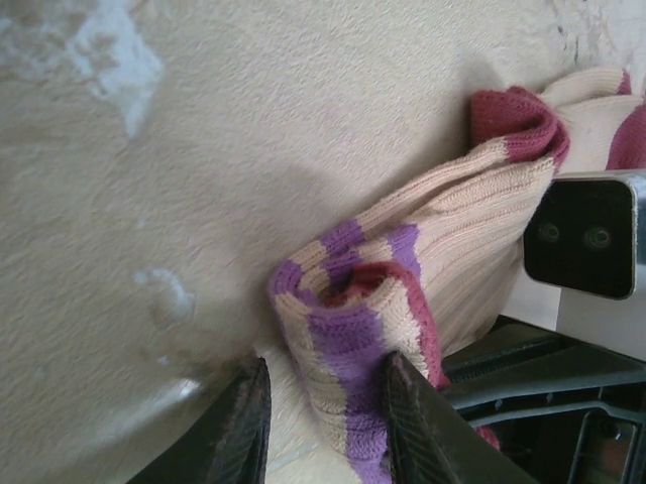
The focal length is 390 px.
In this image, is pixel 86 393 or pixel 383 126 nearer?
pixel 86 393

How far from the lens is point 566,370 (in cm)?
11.3

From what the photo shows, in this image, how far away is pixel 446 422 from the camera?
0.208ft

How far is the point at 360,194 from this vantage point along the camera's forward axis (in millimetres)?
108

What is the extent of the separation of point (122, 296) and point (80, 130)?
0.029 m

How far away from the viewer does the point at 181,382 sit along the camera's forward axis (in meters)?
0.082

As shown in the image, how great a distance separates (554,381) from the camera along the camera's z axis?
0.109m

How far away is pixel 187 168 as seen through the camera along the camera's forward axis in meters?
0.074

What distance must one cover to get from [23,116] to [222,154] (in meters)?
0.032

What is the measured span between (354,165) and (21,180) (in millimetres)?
72

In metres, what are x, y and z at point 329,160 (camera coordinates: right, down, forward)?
(0.003, -0.019, 0.097)

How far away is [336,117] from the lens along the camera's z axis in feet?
0.316

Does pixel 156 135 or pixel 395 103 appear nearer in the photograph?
pixel 156 135

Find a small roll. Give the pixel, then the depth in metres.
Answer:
[347,323], 0.081 metres

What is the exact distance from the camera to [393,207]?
11.1 centimetres

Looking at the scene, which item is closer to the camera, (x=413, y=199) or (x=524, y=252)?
(x=413, y=199)

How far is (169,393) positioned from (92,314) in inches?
0.97

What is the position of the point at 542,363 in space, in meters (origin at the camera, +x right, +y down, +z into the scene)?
(0.067, 0.037, 0.117)
